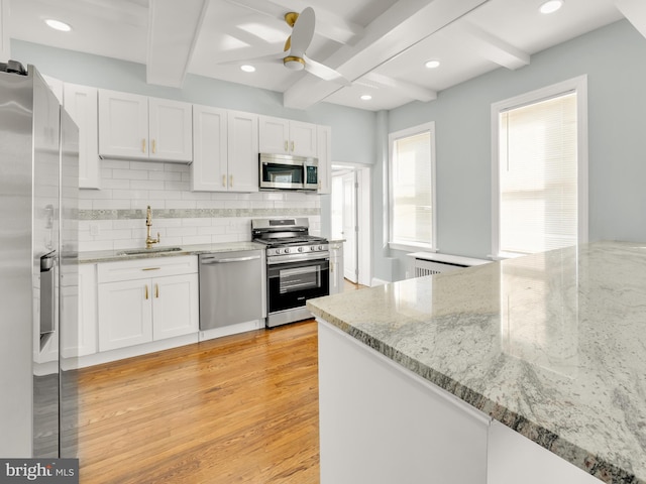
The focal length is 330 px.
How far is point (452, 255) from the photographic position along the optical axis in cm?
422

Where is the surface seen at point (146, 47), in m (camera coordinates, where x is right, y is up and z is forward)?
(-1.61, 1.78, 2.98)

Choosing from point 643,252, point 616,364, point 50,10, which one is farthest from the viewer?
point 50,10

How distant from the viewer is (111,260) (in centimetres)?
275

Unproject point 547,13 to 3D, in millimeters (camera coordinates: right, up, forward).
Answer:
(1804, 1837, 2619)

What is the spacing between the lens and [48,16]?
261cm

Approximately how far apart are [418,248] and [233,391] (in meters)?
3.28

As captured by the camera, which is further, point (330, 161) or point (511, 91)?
point (330, 161)

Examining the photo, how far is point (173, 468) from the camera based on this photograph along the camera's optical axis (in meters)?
1.64

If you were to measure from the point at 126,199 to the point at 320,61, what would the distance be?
2.47 metres

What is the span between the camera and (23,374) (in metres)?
1.00

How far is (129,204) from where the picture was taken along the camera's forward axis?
3354 millimetres

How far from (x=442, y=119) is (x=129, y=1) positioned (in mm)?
3537

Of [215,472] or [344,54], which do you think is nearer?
[215,472]

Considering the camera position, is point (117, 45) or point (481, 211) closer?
point (117, 45)

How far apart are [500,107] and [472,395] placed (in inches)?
154

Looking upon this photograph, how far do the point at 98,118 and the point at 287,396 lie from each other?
2879 mm

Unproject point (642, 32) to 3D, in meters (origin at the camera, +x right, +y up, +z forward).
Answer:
(2.29, 1.50, 2.34)

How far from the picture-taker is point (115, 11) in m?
2.56

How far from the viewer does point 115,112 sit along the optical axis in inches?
117

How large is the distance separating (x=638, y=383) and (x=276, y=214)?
3942 mm

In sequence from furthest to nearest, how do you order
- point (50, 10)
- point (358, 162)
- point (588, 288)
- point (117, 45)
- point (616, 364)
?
point (358, 162)
point (117, 45)
point (50, 10)
point (588, 288)
point (616, 364)

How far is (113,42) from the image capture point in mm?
3000
